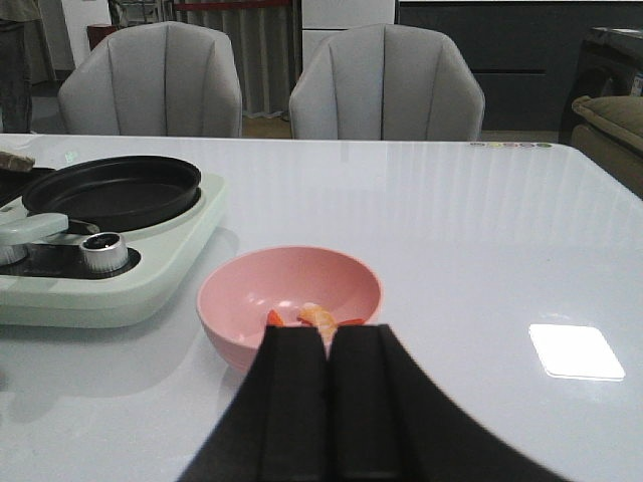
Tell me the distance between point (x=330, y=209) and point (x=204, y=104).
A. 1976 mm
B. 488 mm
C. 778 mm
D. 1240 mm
C

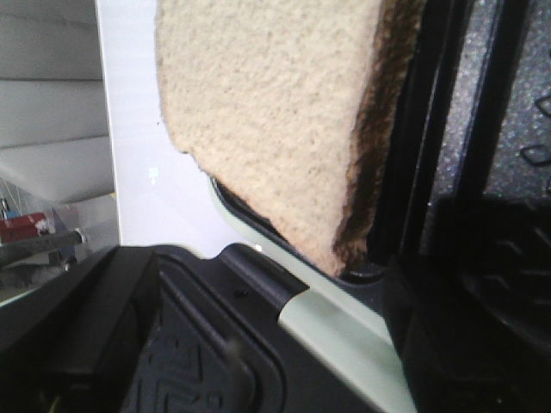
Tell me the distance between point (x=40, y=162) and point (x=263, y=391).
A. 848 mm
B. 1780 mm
A

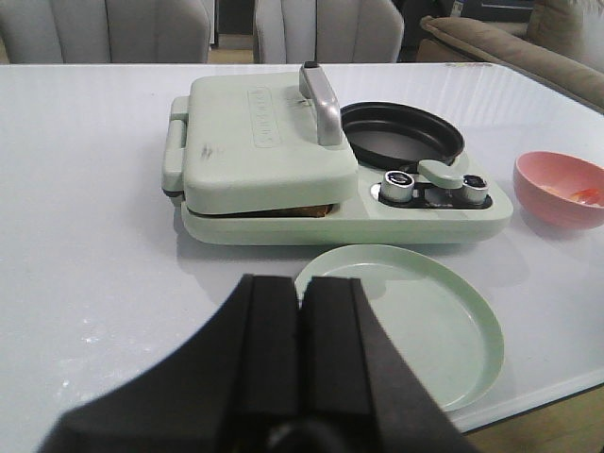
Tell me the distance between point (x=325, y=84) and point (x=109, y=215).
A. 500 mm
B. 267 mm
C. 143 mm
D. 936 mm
B

